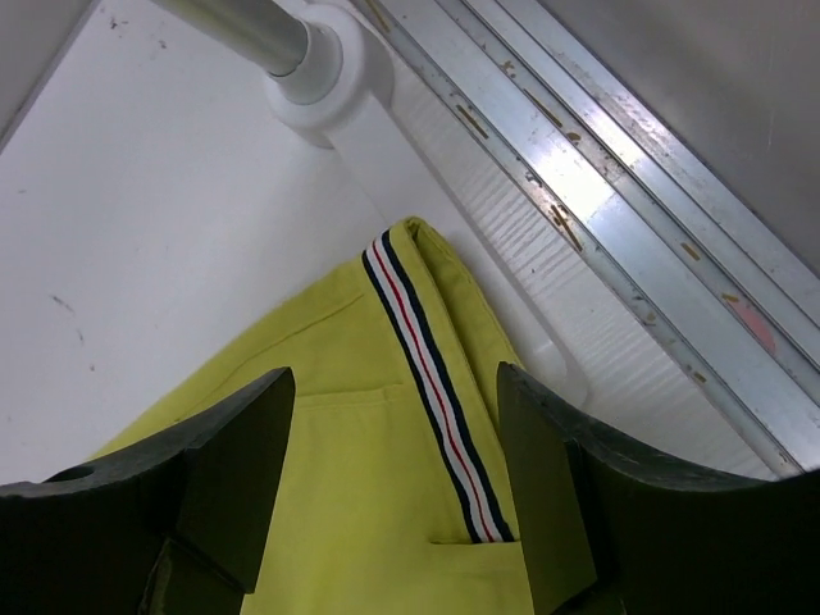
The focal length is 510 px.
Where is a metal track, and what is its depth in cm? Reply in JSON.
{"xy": [650, 218], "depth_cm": 21.1}
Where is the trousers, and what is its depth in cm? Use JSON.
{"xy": [393, 519], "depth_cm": 22.1}
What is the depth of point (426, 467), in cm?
21.3
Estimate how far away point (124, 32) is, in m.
0.307
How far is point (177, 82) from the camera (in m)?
0.290
